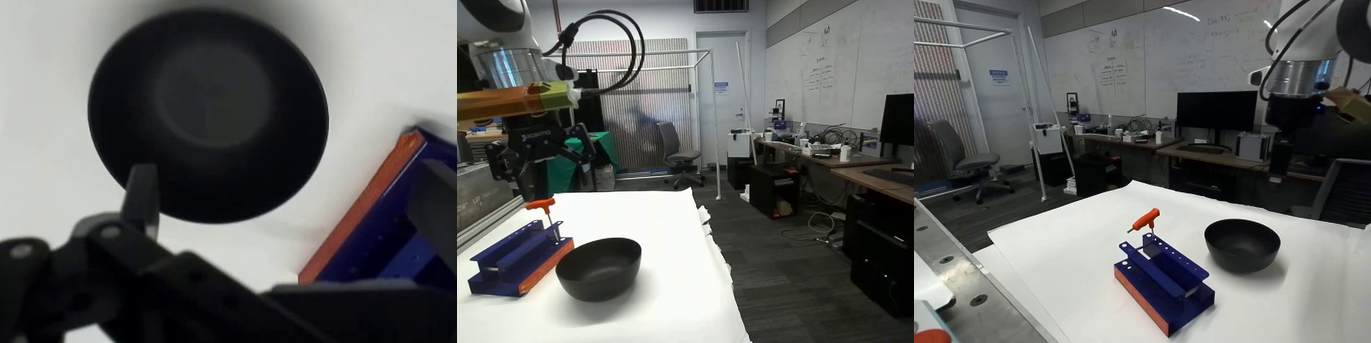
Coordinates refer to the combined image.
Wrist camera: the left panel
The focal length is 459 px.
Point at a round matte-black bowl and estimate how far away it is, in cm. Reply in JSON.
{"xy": [211, 97], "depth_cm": 39.0}
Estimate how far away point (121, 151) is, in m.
0.373
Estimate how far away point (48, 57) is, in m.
0.393
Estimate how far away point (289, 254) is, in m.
0.475
